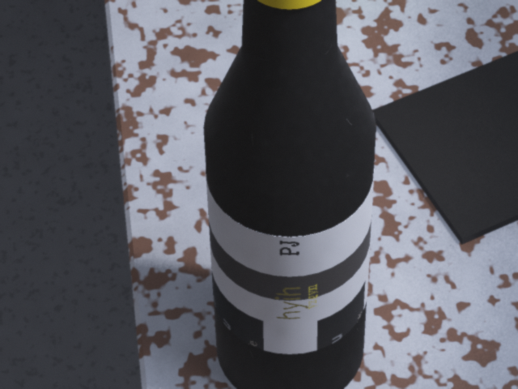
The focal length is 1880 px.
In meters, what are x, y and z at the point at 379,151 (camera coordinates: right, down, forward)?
(0.053, -0.019, 0.820)

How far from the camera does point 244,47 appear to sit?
60.9 cm

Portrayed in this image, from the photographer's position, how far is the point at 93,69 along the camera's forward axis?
2039 millimetres

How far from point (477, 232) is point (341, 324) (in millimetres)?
106

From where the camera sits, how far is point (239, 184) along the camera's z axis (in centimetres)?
63.6

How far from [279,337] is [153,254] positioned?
0.10m

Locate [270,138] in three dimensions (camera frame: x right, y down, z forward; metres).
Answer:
(0.004, -0.019, 0.621)

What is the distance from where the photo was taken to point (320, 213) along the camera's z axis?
0.64 meters

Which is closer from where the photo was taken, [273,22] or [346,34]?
[273,22]

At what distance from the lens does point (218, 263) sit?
2.263ft

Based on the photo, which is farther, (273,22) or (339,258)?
(339,258)

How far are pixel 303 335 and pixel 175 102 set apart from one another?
17.5cm

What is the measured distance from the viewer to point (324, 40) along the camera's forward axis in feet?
1.97

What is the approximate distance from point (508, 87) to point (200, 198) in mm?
148

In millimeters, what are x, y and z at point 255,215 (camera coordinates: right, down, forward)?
(-1, 7, 645)

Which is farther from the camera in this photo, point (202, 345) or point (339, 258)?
point (202, 345)

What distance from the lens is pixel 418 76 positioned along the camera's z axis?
2.776ft

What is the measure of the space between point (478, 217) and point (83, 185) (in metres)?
1.18

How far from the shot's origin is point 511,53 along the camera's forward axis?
0.85 metres

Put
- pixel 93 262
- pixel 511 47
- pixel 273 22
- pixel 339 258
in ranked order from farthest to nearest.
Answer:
pixel 93 262 > pixel 511 47 > pixel 339 258 > pixel 273 22

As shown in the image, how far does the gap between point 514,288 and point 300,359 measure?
0.365 ft

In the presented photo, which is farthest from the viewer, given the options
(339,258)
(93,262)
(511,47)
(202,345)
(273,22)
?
(93,262)

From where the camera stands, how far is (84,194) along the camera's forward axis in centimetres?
193.6
